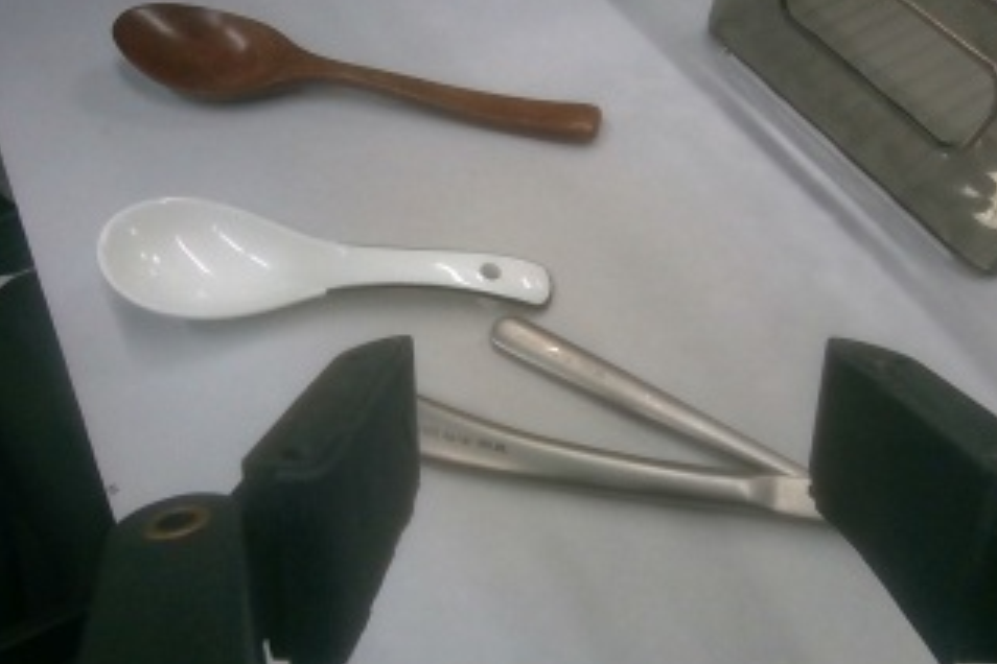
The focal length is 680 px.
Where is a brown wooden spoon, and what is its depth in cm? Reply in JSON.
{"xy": [214, 54], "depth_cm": 24.5}
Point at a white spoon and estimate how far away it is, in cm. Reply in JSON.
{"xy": [202, 261], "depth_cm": 20.8}
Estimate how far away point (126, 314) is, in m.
0.214
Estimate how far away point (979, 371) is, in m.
0.214
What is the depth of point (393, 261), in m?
0.210
